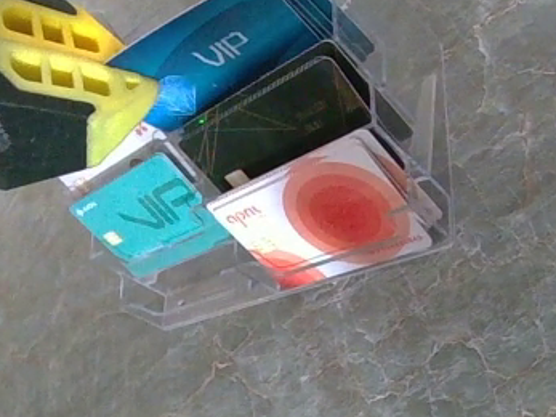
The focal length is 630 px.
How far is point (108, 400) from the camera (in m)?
0.396
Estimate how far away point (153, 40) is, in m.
0.233
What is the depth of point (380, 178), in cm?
23.9
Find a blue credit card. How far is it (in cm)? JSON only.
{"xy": [244, 31], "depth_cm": 23.3}
